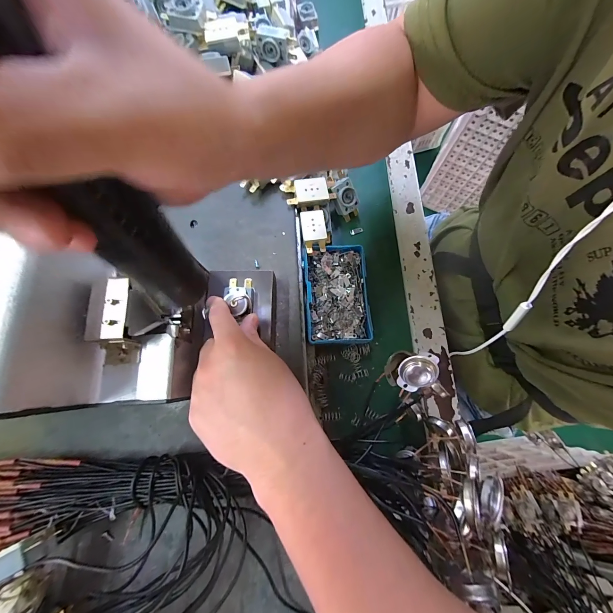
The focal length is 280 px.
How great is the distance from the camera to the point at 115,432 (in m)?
0.28

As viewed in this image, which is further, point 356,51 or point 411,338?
point 411,338

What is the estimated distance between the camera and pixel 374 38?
0.703ft

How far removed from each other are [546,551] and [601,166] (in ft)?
2.04

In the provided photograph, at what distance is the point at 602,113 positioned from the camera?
0.534ft

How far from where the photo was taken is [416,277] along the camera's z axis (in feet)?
1.13

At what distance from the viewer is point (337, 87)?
0.582ft

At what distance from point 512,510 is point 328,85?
690 millimetres

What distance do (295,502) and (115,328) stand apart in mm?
162

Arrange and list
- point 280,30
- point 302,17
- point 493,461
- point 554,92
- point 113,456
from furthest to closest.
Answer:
point 493,461, point 302,17, point 280,30, point 113,456, point 554,92

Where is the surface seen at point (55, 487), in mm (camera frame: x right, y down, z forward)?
(-213, 154, 247)

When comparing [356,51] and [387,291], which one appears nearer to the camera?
[356,51]

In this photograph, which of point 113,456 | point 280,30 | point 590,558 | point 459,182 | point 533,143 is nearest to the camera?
point 533,143

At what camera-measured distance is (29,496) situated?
242 millimetres

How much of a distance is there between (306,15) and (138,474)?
0.63 m

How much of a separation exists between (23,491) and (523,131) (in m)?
0.52

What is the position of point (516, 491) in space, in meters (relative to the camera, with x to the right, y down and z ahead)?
(0.395, 0.347, 0.524)

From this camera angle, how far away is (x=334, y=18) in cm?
49.2

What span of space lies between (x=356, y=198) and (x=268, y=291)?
168 millimetres

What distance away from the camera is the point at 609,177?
172 millimetres

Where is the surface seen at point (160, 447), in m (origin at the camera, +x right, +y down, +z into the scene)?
(-0.141, 0.137, 0.278)

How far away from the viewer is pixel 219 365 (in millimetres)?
201

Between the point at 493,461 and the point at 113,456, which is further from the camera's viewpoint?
the point at 493,461
